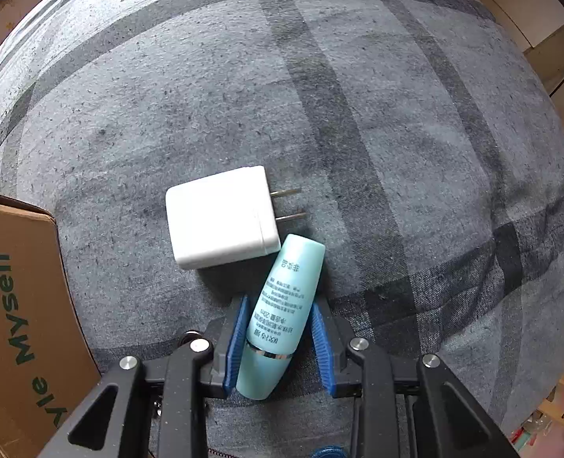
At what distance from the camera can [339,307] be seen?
0.121 m

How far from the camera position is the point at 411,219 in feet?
0.396

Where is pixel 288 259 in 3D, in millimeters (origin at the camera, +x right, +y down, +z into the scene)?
(3, 13, 106)

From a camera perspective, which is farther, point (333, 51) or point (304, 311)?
point (333, 51)

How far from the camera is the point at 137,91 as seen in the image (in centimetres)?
12.8

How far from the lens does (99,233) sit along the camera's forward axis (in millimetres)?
122

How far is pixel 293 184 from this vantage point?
12.4cm

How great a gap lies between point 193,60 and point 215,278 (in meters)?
0.144

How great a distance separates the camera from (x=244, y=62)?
129 millimetres

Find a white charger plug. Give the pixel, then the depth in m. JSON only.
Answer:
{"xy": [221, 217], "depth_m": 0.105}

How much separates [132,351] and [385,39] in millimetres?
282

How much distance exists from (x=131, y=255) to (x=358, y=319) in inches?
5.25

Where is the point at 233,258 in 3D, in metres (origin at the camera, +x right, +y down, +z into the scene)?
(-0.022, 0.013, 0.107)

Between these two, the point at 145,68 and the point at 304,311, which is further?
the point at 145,68

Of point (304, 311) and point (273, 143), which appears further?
point (273, 143)

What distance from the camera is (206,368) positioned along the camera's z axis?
0.069 m

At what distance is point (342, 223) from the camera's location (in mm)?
122

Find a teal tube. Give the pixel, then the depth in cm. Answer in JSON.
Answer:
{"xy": [280, 314], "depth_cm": 10.1}

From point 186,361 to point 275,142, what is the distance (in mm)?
111
